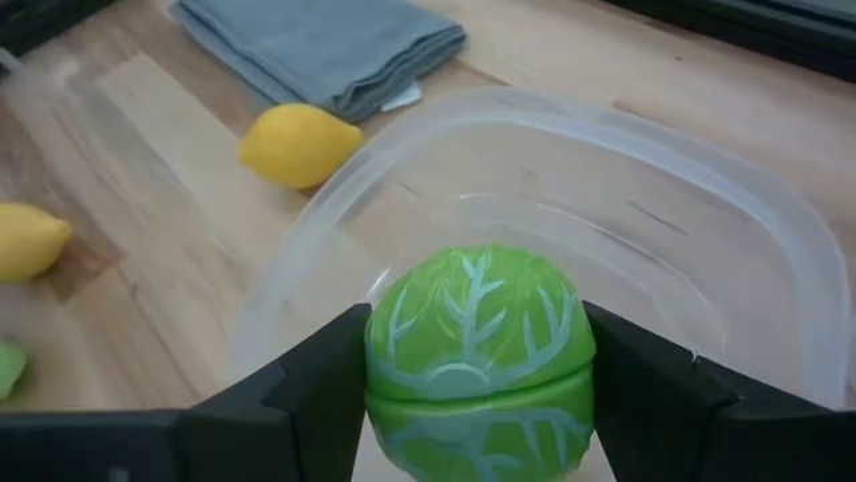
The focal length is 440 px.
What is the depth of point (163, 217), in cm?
25.0
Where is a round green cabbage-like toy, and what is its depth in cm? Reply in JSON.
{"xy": [479, 340], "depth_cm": 7.9}
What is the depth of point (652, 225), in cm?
19.2
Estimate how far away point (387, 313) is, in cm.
8.9
